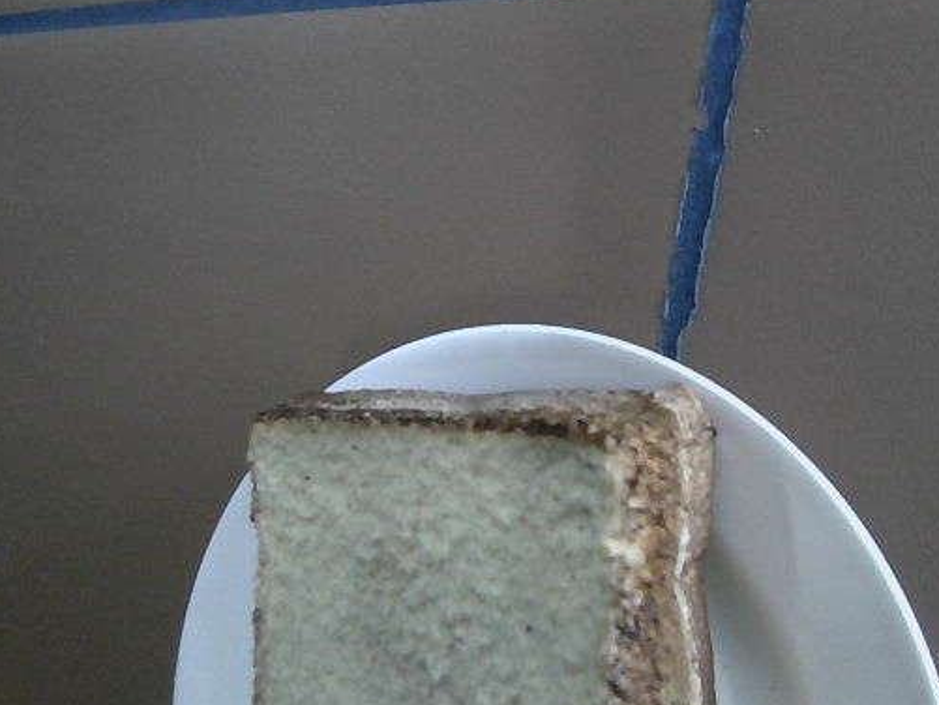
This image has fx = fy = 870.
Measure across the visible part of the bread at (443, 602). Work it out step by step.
True size ≈ 9.1 cm
Endpoints: (257, 605), (701, 600)
Apparent size = √((701 − 257)² + (605 − 600)²) = 444 px
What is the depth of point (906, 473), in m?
0.200
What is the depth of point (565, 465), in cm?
15.3
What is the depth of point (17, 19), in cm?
38.5
